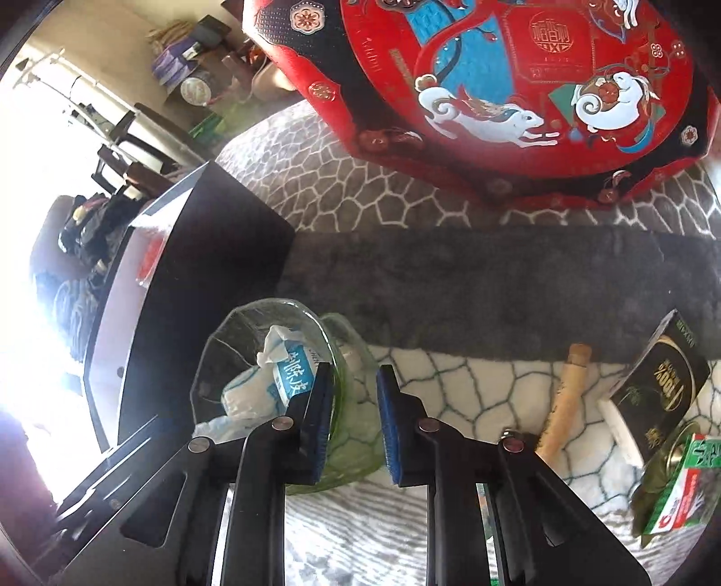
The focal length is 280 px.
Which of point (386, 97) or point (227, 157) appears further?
point (227, 157)

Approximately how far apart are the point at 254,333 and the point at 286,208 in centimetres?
18.9

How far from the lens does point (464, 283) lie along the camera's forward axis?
17.5 cm

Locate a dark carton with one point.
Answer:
(658, 387)

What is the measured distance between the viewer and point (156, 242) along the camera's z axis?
0.354 m

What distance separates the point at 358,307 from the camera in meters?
0.210

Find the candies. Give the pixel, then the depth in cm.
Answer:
[288, 374], 13.5 cm

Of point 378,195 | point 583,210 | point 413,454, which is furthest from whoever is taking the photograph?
point 378,195

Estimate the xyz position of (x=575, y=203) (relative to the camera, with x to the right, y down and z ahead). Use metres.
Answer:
(0.153, -0.070, 0.138)

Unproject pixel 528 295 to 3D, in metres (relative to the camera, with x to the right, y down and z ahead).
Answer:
(0.109, -0.005, 0.150)

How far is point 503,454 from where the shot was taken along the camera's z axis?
0.061 m

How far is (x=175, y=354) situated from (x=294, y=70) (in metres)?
0.196

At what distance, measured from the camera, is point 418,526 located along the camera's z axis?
13.0cm

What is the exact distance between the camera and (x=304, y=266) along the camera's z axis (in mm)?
254

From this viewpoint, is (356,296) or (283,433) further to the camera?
(356,296)

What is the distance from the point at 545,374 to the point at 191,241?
0.252m

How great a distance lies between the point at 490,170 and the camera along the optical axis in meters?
0.141

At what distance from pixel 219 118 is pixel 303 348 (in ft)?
5.192

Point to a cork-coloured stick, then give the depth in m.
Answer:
[563,405], 0.110 m

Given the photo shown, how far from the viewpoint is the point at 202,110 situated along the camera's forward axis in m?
1.168
